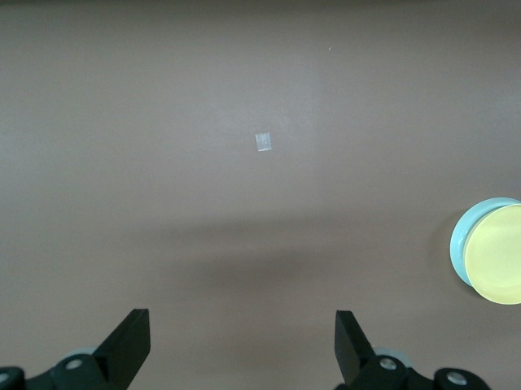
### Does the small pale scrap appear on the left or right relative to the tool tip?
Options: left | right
right

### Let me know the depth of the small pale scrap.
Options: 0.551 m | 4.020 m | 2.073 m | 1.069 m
0.551 m

